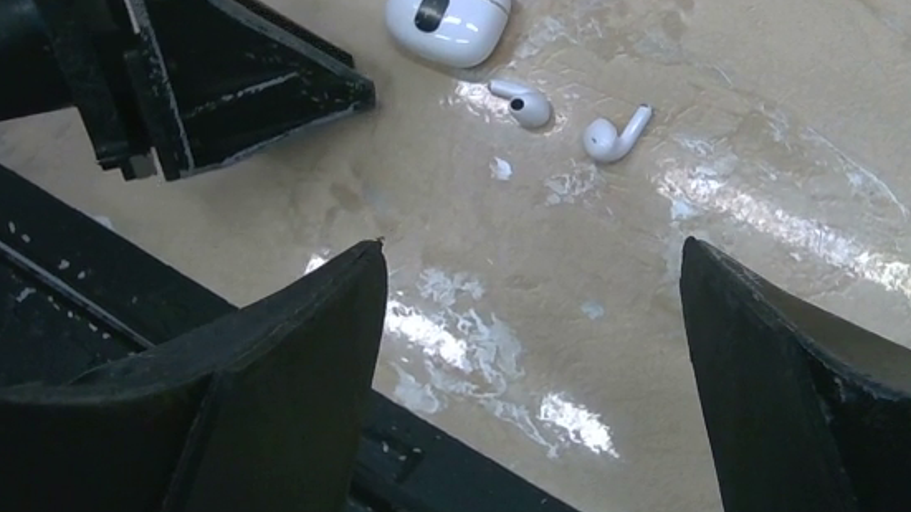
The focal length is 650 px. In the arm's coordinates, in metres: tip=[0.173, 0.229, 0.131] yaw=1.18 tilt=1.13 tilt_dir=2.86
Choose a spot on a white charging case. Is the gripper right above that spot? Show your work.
White charging case: at (448, 5)
Where the gripper would land: (599, 291)
Gap right in the picture ≈ -0.057 m
Gap up in the picture ≈ 0.117 m
Picture right, in the arm's axes = (cos(yaw), sin(yaw)) = (cos(1.18), sin(1.18)) = (0.381, 0.925)
Picture up, in the arm's axes = (-sin(yaw), cos(yaw)) = (-0.925, 0.381)
Move = gap right × picture right + gap up × picture up = -0.057 × (0.381, 0.925) + 0.117 × (-0.925, 0.381) = (-0.130, -0.008) m
New position = tip + move = (0.173, 0.229) + (-0.130, -0.008) = (0.043, 0.221) m
Distance to move = √((-0.130)² + (-0.008)²) = 0.130 m
Lined up (within 0.02 m)? 0.130 ≥ 0.02, so no
